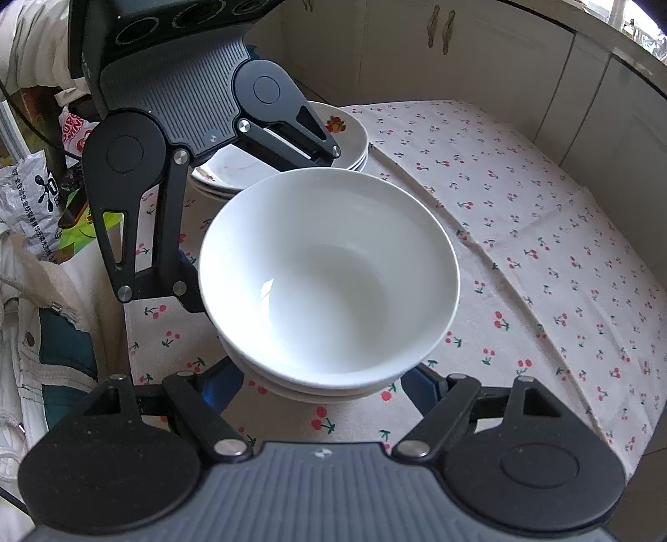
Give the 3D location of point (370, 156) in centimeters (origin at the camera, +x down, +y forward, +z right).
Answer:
(-14.7, 33.0, 5.4)

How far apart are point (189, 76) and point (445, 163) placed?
305 millimetres

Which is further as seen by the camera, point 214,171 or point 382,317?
point 214,171

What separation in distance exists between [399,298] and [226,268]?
0.079 m

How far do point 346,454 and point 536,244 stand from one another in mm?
314

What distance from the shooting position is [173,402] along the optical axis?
75 mm

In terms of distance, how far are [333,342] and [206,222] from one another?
7.28 inches

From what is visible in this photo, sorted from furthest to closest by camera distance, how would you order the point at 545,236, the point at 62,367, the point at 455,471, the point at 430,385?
the point at 545,236, the point at 62,367, the point at 430,385, the point at 455,471

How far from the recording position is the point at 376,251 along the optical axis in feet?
0.508

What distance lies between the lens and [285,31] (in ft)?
4.300

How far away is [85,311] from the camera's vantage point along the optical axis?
28.4cm

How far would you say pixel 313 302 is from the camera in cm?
15.6

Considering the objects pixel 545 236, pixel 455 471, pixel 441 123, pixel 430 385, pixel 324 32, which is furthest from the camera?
pixel 324 32

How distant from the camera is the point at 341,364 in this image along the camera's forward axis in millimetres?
139

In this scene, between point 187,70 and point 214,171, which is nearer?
point 187,70

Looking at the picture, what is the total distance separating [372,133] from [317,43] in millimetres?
1226

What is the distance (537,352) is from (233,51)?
29.2 cm

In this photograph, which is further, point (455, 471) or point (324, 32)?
point (324, 32)

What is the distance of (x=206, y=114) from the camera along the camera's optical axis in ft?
0.426

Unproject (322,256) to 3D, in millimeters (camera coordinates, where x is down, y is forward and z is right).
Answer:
(-15, 161, 0)

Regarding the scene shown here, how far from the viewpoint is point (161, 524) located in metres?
0.031

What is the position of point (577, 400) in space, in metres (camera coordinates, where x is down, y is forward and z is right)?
(0.093, 0.175, 0.206)

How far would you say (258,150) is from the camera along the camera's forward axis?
159 millimetres
